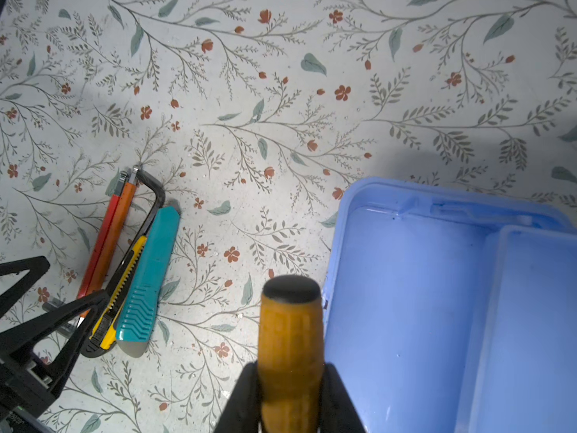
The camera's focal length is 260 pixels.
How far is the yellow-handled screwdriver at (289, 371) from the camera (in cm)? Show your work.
Real span ≈ 2.0 cm
Opposite edges: (256, 370), (322, 373)
Span in the image = √((322 - 256)² + (373 - 370)²) = 66 px
Depth = focal length · real span / span in the image = 260 · 2.0 / 66 = 7.9 cm
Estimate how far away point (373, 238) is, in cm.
25.9
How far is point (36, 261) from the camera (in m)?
0.268
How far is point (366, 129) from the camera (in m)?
0.271
